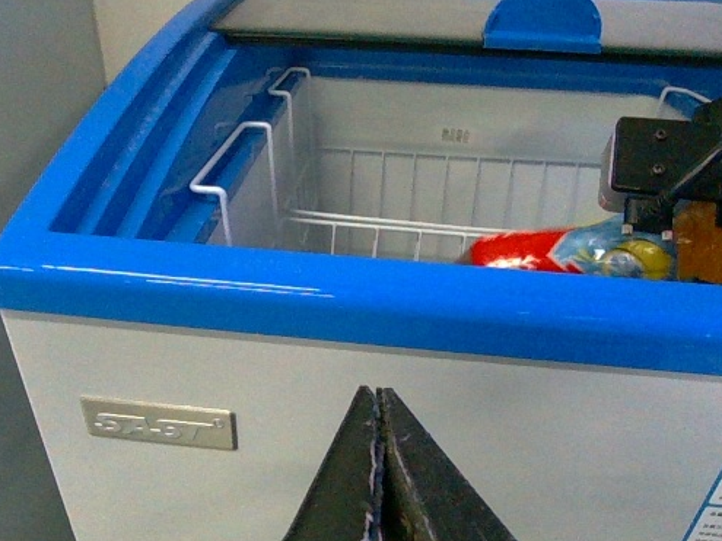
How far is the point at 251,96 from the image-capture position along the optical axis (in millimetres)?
485

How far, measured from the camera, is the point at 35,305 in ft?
0.754

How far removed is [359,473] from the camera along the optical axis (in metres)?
0.076

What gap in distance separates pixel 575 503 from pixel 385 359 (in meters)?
0.118

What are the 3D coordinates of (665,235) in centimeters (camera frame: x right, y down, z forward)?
(15.0, -1.7, 29.7)

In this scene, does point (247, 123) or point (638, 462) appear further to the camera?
point (247, 123)

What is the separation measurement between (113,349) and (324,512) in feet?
0.657

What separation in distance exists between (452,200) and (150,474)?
0.574m

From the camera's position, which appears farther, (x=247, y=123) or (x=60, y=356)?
(x=247, y=123)

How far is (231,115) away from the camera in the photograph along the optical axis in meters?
0.430

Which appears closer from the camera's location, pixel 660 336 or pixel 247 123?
pixel 660 336

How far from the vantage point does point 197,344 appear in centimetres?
23.6

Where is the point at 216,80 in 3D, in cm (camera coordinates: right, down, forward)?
(-10.0, -13.0, 39.7)

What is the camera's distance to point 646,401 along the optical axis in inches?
9.32

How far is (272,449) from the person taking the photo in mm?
263

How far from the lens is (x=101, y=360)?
0.244m

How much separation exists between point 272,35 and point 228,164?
0.113 metres

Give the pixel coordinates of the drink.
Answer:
(531,247)
